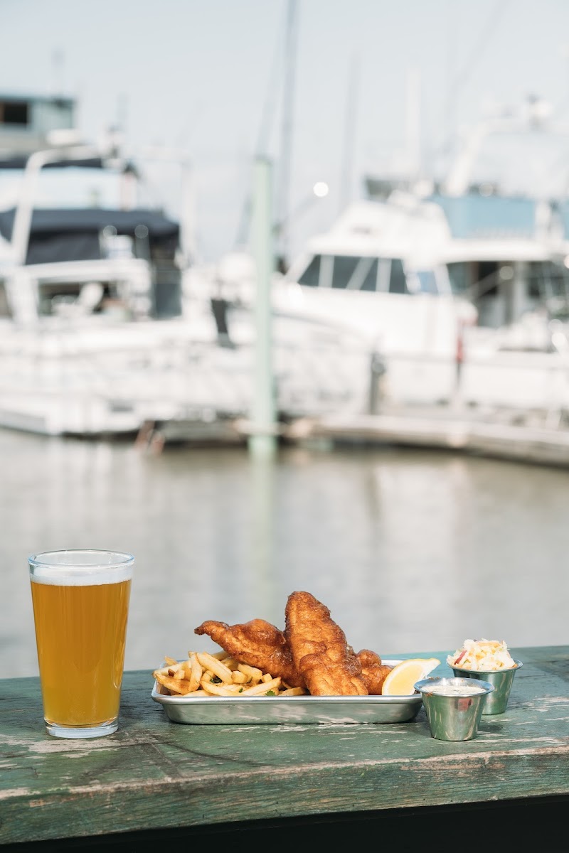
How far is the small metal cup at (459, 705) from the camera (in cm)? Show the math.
Edge pixels: (415, 688), (494, 688)
Real size ≈ 6.5 cm
Size in the image = 494 - 415 = 79 px
Focal length ≈ 2180 px
Depth = focal length × real size / size in the image = 2180 × 6.5 / 79 = 179.4 cm
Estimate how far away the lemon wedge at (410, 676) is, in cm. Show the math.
Edge pixels: (381, 694), (439, 660)
Real size ≈ 5.8 cm
Size in the image = √((439 - 381)² + (694 - 660)²) = 67 px
Depth = focal length × real size / size in the image = 2180 × 5.8 / 67 = 188.7 cm
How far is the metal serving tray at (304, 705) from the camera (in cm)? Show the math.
Edge pixels: (153, 700), (420, 711)
Real size ≈ 22.5 cm
Size in the image = √((420 - 153)² + (711 - 700)²) = 267 px
Depth = focal length × real size / size in the image = 2180 × 22.5 / 267 = 183.7 cm
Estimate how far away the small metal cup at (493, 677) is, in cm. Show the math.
Edge pixels: (451, 668), (520, 668)
Real size ≈ 5.9 cm
Size in the image = 520 - 451 = 69 px
Depth = focal length × real size / size in the image = 2180 × 5.9 / 69 = 186.4 cm
